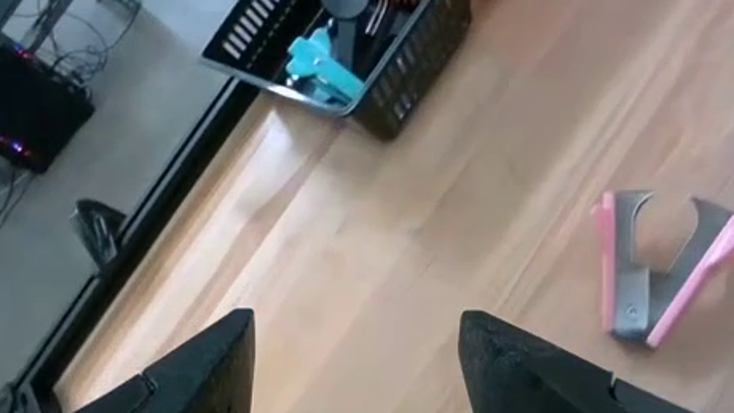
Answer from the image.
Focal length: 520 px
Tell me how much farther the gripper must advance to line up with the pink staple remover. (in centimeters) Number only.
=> 7.8
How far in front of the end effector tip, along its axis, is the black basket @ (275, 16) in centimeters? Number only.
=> 30.5
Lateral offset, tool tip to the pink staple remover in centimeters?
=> 11.5 right
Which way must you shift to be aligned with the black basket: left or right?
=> left
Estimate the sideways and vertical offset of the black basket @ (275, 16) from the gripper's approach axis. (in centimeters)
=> 3.5 left and 8.9 up
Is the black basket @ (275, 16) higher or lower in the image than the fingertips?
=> higher
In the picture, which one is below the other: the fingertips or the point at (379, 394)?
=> the point at (379, 394)
